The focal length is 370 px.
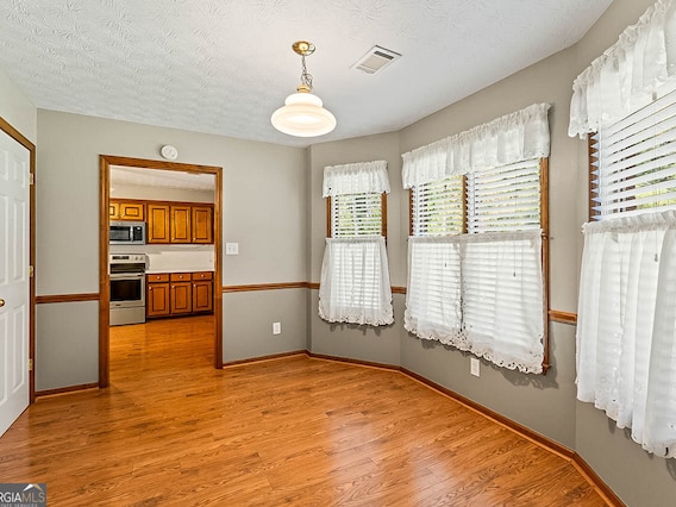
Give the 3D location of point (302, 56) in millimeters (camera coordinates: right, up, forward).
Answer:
(-217, 1239, 2314)

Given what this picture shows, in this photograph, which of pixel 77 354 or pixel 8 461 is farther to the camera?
pixel 77 354

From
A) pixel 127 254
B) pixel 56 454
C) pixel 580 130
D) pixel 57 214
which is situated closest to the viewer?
pixel 580 130

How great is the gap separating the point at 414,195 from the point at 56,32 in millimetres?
2789

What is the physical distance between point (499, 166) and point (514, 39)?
2.67ft

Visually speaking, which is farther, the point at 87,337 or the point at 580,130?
the point at 87,337

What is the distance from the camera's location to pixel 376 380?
140 inches

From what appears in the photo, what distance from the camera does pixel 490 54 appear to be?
2.26m

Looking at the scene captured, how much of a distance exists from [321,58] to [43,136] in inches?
104

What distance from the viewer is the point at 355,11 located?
1.88 metres

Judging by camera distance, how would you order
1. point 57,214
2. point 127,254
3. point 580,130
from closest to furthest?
1. point 580,130
2. point 57,214
3. point 127,254

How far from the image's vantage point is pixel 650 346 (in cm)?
143

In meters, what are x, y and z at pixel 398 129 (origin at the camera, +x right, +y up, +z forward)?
(0.62, 1.26, 3.70)

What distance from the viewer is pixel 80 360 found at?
3.40 meters

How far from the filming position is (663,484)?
4.89 ft

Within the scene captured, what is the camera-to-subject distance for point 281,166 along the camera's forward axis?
4.29 meters

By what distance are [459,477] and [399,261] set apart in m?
2.07

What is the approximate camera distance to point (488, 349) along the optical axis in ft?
8.69

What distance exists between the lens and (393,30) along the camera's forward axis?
203 cm

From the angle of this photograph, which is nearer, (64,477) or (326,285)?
(64,477)

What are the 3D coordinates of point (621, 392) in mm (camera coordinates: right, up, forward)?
(1301, -635, 1622)

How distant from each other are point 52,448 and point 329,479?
5.93 ft

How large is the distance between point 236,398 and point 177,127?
2679 millimetres
